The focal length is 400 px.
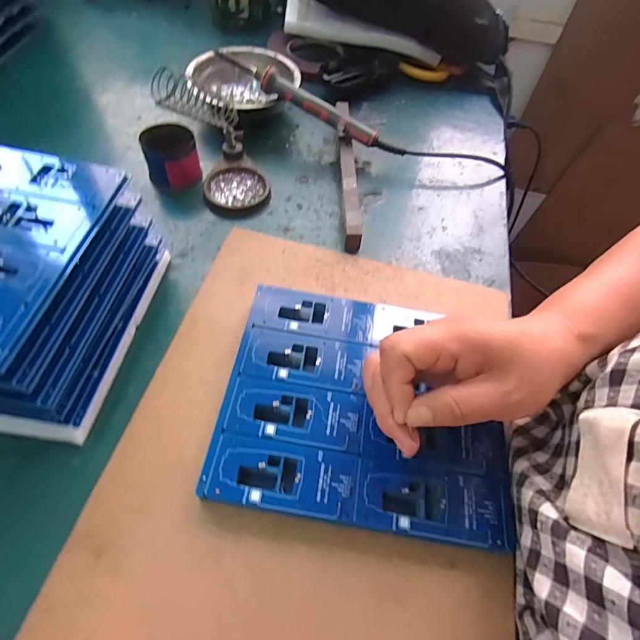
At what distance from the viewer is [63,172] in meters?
0.285

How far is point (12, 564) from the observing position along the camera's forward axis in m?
0.235

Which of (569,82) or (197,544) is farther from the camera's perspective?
(569,82)

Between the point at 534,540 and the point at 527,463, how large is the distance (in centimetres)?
4.9

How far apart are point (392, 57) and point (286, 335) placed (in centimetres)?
44.6

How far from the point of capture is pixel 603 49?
603mm

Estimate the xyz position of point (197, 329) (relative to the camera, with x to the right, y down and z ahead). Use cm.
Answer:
(-9.8, 0.8, 32.4)

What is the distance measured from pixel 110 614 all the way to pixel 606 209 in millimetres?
985

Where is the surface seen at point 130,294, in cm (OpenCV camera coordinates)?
(-14.8, -1.9, 31.5)

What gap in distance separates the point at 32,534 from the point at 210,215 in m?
0.286

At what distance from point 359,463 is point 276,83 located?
39.2cm

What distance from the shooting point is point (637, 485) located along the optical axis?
6.60 inches

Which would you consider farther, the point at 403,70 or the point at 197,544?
the point at 403,70

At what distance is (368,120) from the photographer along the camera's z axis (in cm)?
50.3

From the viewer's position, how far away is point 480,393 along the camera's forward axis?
207mm

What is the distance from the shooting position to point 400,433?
0.721 feet

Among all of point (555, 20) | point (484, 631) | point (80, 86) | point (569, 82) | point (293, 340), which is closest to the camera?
point (484, 631)

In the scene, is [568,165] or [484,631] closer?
[484,631]

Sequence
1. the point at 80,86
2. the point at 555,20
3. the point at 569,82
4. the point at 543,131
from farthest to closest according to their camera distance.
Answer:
the point at 543,131, the point at 569,82, the point at 555,20, the point at 80,86

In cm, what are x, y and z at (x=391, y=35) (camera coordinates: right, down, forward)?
(9.3, -37.1, 52.7)

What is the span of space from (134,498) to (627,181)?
935 millimetres

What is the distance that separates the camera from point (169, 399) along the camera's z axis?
0.954ft

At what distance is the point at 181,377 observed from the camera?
0.985 ft
